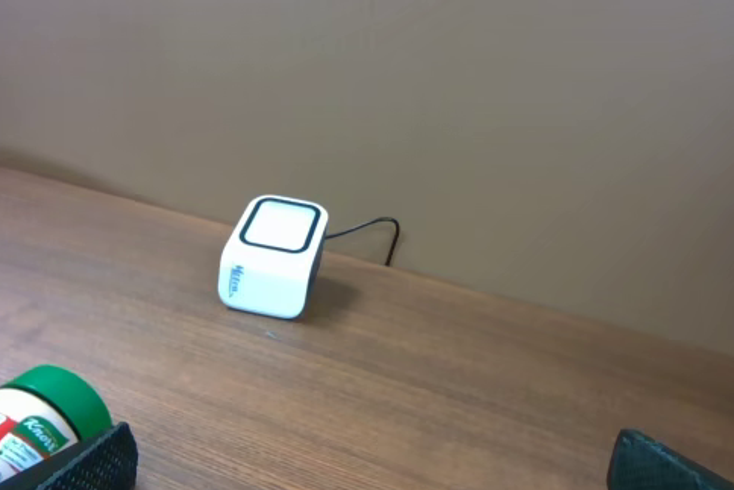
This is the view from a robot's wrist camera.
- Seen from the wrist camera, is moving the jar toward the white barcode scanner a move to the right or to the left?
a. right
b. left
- a
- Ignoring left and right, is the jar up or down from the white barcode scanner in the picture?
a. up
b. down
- b
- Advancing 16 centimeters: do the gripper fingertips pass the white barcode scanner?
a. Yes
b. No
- b
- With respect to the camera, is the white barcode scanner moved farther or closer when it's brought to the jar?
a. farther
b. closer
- b
